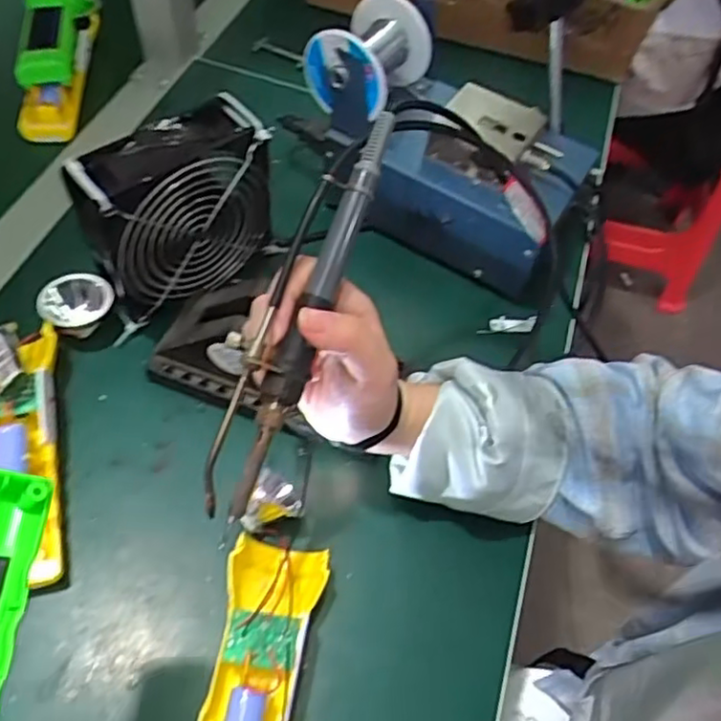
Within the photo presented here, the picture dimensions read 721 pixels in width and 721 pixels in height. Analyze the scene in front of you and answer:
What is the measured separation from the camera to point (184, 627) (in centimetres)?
36.1

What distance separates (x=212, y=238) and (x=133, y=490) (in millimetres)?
171

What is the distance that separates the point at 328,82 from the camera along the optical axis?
462 mm

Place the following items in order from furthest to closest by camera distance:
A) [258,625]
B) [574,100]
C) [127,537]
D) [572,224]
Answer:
[574,100] > [572,224] > [127,537] > [258,625]

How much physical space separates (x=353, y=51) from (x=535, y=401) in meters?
0.260

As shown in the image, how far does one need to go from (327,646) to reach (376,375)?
0.530 ft

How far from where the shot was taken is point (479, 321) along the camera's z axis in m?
0.496

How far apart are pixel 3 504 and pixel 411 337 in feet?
1.041

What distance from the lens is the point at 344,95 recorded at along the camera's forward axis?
464 millimetres

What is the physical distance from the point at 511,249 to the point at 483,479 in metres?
0.189

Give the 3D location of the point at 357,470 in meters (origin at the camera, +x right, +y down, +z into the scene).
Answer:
(-0.002, 0.070, 0.422)

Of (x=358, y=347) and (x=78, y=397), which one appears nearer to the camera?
(x=358, y=347)

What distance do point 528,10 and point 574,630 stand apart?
0.973 m

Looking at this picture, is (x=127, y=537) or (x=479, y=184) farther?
(x=479, y=184)

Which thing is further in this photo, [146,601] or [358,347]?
[146,601]

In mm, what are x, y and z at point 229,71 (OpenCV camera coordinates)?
(-126, -278, 635)

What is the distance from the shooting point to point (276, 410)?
0.986ft

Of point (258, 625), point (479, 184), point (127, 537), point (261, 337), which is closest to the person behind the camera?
point (261, 337)

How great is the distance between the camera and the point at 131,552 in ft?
1.247

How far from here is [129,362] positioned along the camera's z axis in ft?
1.480

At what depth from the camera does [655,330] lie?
155.2 cm

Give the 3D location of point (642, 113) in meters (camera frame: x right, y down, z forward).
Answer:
(0.518, -0.454, 1.216)

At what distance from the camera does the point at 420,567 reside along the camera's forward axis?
1.286ft
